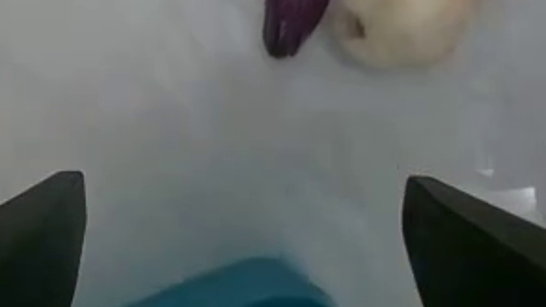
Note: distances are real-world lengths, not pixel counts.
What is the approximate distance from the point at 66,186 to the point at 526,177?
178 millimetres

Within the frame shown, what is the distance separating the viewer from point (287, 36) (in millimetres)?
199

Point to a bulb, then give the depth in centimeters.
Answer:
(412, 2), 17.4 centimeters

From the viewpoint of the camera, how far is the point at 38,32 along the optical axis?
0.686 ft

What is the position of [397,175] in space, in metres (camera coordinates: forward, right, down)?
(0.223, 0.043, 0.007)

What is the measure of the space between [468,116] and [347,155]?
0.145 ft

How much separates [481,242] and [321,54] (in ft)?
0.449

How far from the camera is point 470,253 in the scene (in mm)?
91

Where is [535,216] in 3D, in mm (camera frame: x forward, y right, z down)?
(227, 90, 21)

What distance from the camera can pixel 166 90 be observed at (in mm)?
214

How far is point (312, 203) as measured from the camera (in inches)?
8.74

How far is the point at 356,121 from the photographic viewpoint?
220 mm

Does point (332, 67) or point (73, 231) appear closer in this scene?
point (73, 231)

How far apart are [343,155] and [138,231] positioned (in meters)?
0.079

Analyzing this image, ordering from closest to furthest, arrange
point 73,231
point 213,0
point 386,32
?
point 73,231 → point 386,32 → point 213,0

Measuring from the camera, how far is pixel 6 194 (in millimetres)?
215

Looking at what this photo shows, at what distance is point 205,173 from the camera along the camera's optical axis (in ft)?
0.717

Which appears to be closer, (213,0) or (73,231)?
(73,231)
